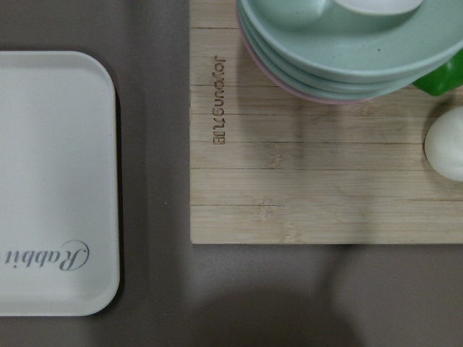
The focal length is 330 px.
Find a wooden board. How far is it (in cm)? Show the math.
Position in the image: (325, 180)
Endpoints: (191, 122), (432, 122)
Size in pixels = 432 − 191 = 241 px
Real size ≈ 20.1 cm
Depth = focal length × real size / size in pixels = 330 × 20.1 / 241 = 27.5 cm
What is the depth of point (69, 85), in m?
0.285
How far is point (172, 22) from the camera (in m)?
0.283
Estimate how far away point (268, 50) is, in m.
0.182
